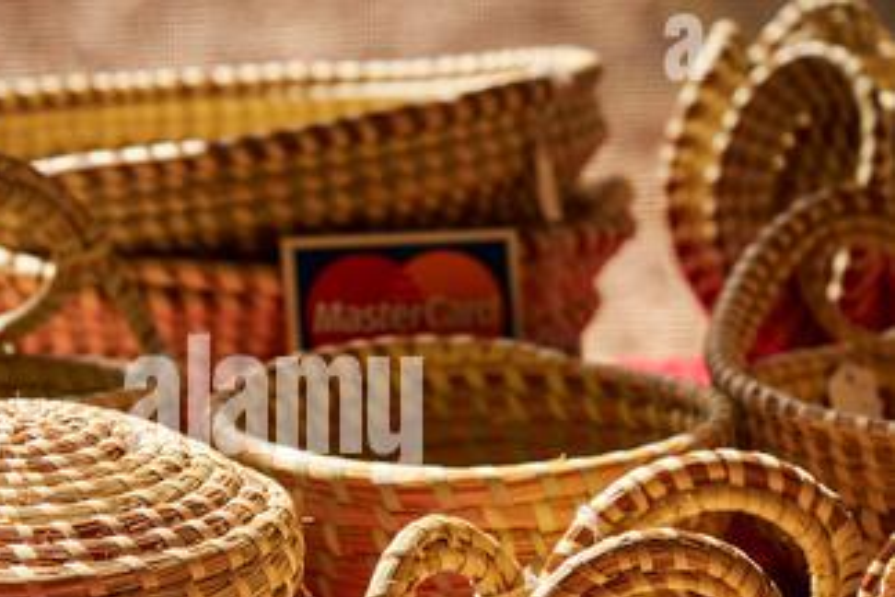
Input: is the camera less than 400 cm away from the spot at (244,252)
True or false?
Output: True
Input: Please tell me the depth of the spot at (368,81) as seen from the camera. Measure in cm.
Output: 188.8 cm
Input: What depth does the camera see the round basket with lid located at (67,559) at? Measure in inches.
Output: 47.4 in
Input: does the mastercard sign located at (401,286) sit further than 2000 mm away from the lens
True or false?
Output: False
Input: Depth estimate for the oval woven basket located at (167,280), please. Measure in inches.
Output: 63.1 in
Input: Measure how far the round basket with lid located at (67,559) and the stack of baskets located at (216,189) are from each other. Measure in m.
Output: 0.433 m
